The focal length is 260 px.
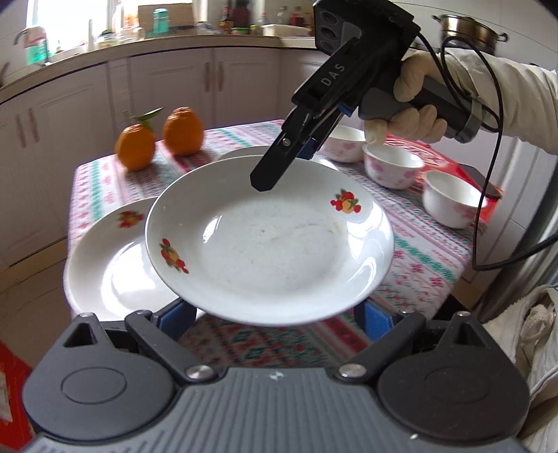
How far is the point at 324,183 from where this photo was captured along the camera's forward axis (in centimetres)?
22.6

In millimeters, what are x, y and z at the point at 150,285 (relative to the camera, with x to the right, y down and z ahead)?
(-118, 47, 220)

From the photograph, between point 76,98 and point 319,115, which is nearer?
point 319,115

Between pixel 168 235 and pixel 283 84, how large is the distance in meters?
1.305

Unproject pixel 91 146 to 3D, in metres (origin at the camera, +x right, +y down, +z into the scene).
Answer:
(-0.747, -0.358, 0.814)

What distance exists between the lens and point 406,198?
1.272 feet

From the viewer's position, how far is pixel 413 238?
306 mm

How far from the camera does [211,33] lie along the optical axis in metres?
1.163

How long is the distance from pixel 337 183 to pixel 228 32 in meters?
1.560

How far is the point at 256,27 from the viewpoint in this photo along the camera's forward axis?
1144mm

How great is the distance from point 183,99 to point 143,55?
0.284m

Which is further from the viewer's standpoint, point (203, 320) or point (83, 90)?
point (83, 90)

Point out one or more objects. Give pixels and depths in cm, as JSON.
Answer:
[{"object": "patterned tablecloth", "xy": [429, 251], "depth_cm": 28.6}, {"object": "phone", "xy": [476, 176], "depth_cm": 54.6}]

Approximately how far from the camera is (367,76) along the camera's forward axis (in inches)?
6.59

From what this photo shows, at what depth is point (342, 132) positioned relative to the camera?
0.507m

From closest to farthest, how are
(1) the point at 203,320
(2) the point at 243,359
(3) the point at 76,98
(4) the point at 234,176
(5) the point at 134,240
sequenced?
1. (2) the point at 243,359
2. (1) the point at 203,320
3. (4) the point at 234,176
4. (5) the point at 134,240
5. (3) the point at 76,98

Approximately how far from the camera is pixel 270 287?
16.9cm

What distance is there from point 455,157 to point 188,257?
911mm
